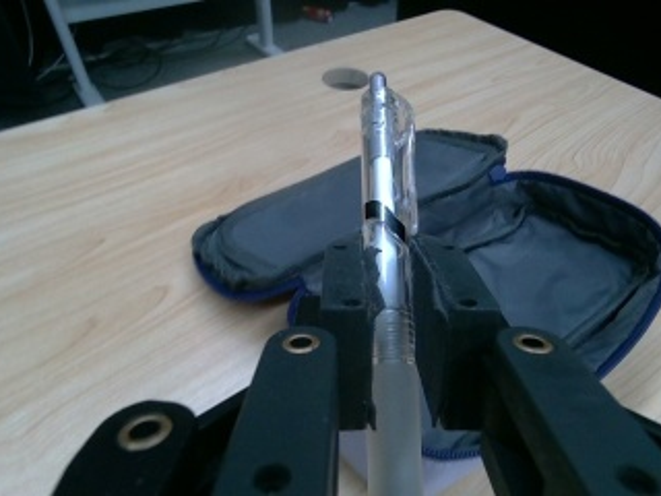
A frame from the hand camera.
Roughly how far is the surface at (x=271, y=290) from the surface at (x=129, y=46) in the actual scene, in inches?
They're about 78 inches apart.
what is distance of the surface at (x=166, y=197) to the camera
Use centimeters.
Looks like 33 centimeters.
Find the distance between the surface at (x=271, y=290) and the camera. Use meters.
The camera is 0.24 meters from the surface at (x=271, y=290).
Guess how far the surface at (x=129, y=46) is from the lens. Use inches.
I'd estimate 72 inches.
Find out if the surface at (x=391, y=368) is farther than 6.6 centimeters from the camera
Yes
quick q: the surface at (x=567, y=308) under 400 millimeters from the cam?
Yes
